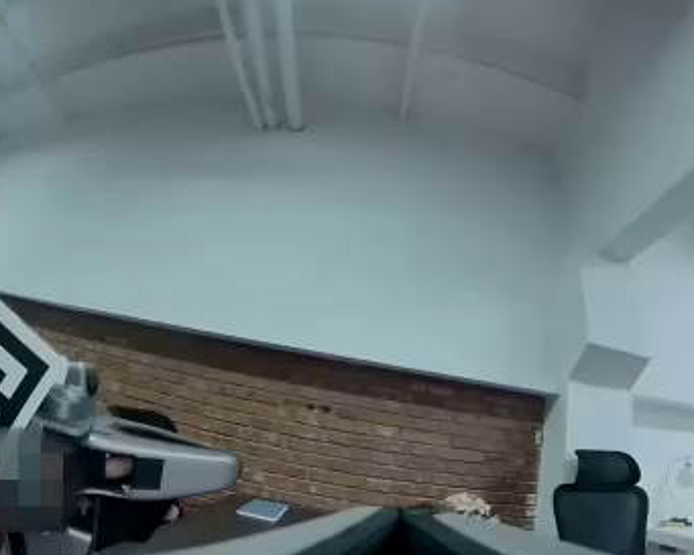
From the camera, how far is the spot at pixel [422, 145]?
75.6 inches

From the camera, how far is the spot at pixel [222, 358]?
55.9 inches

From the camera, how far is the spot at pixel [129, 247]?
63.0 inches

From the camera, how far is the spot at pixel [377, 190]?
67.8 inches

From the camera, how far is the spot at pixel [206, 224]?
64.5 inches

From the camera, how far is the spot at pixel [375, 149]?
74.5 inches

